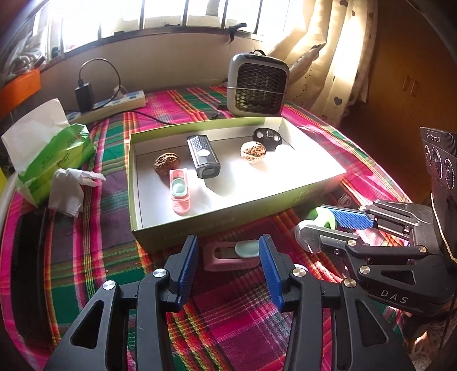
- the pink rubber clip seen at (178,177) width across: 1.6 centimetres.
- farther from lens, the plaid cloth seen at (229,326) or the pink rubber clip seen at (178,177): The pink rubber clip.
